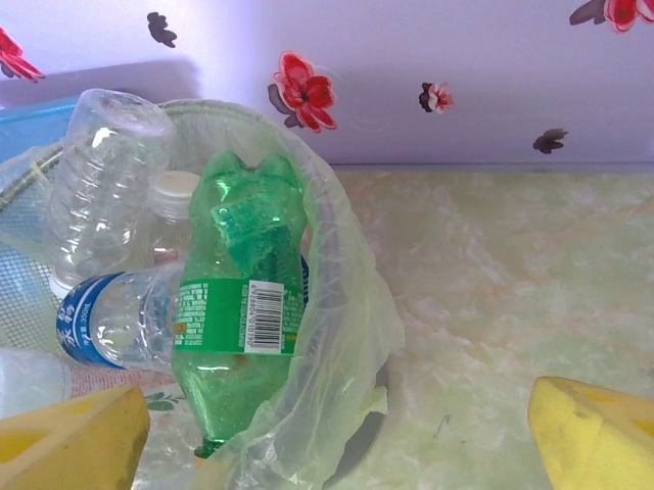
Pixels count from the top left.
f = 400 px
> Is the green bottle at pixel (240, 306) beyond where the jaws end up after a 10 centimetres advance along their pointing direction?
Nope.
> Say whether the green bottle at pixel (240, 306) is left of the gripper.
Yep.
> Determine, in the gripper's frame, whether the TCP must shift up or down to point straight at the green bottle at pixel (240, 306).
Down.
